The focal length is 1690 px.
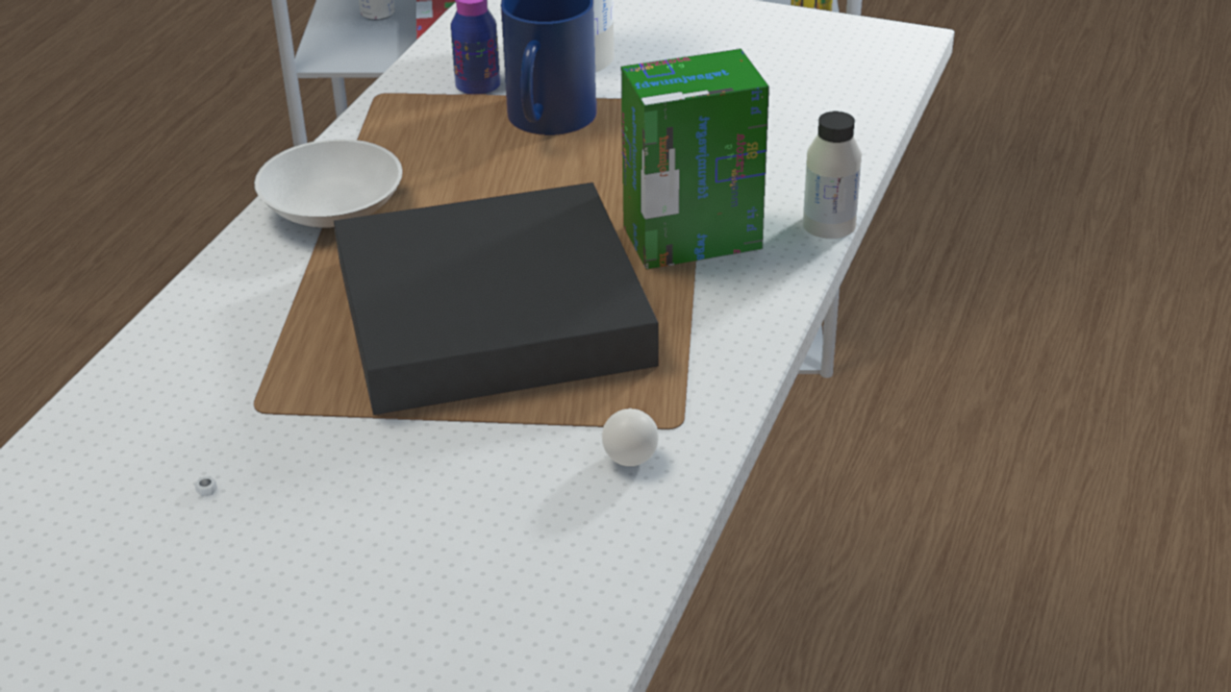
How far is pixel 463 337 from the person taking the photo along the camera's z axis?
1.237 meters

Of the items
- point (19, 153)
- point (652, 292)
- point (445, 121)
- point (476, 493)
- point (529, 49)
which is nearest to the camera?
point (476, 493)

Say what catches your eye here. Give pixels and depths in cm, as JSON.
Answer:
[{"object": "ball", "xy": [630, 437], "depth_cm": 116.1}, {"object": "box", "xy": [693, 157], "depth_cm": 132.2}]

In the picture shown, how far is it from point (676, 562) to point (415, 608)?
0.172m

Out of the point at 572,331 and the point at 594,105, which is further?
the point at 594,105

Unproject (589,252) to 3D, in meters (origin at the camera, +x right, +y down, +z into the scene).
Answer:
(-0.021, -0.073, 1.322)

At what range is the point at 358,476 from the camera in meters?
1.184

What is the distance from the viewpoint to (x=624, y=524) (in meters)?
1.141

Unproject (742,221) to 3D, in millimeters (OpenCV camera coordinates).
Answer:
(103, -101, 1373)

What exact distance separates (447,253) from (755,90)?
0.270 metres

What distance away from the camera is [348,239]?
1.342 meters

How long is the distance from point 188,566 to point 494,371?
0.261m

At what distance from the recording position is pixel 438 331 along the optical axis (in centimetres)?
124.4

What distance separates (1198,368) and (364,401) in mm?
1896

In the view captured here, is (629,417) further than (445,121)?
No

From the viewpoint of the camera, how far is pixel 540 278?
1.295 m

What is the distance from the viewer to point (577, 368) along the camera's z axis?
4.114ft

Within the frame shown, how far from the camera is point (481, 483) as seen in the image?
1.175 metres
